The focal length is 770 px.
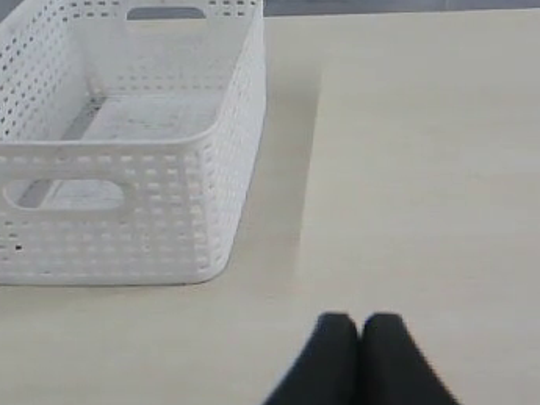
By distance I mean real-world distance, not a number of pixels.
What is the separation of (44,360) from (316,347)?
11.48 inches

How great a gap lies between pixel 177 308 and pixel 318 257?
7.7cm

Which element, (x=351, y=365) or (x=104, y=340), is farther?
(x=104, y=340)

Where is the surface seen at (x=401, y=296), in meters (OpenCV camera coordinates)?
(0.065, 0.047, 0.380)

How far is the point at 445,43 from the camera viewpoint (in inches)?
23.73

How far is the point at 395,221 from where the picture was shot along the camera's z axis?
0.427 meters

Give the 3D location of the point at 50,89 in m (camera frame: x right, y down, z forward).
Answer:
(-0.140, -0.073, 0.512)

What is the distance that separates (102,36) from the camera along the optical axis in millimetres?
543

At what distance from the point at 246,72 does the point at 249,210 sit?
7.9 cm

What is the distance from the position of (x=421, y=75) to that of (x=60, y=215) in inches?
11.78

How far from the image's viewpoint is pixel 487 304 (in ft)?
1.211

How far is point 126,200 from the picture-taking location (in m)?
0.360

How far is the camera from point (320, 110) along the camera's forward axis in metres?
0.533

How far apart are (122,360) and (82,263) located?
5.9 cm

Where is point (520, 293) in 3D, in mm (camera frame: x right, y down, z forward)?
(123, 45, 374)

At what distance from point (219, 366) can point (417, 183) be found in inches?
6.71

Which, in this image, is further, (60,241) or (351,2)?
(351,2)

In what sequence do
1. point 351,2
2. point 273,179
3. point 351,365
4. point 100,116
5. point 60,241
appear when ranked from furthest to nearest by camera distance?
point 351,2 → point 100,116 → point 273,179 → point 60,241 → point 351,365

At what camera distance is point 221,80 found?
0.554 meters

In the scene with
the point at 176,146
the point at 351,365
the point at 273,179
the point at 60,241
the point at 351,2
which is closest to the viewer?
the point at 351,365

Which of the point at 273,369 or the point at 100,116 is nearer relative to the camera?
the point at 273,369

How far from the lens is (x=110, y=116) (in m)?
0.546

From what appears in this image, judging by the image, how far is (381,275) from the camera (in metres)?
0.392
